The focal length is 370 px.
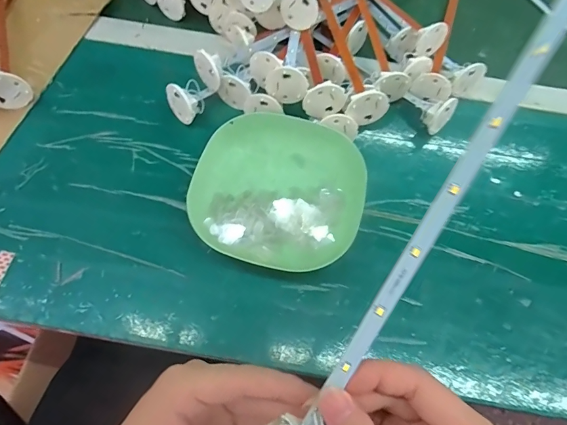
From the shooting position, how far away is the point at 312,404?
0.187m

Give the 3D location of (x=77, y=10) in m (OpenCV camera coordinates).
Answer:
(-0.238, -0.233, 0.425)

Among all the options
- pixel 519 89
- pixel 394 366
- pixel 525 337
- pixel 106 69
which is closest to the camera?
pixel 519 89

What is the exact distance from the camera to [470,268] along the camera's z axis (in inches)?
12.54

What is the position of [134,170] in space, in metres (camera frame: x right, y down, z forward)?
(-0.139, -0.040, 0.344)

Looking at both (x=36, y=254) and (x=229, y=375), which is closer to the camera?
(x=229, y=375)

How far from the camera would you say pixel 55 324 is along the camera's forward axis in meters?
0.284

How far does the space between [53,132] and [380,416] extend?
14.60 inches

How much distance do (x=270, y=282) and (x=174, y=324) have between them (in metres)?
0.082

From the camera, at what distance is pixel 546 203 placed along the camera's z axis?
353 mm

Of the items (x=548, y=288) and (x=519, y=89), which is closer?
(x=519, y=89)

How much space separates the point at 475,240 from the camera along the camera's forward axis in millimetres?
333

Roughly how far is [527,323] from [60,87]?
1.611 feet

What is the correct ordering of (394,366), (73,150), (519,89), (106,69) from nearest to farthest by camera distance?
(519,89) < (394,366) < (73,150) < (106,69)

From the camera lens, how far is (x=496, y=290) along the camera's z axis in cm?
31.2

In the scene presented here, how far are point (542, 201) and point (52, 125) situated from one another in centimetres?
47.9

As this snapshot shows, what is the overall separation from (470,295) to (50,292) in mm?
342

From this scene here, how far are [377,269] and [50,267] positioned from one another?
271 mm

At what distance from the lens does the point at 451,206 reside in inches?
6.64

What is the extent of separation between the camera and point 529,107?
1.320 ft

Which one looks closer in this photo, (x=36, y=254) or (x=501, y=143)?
(x=36, y=254)

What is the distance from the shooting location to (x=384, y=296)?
0.177 metres

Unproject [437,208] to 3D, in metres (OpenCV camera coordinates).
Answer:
(0.071, -0.002, 0.169)
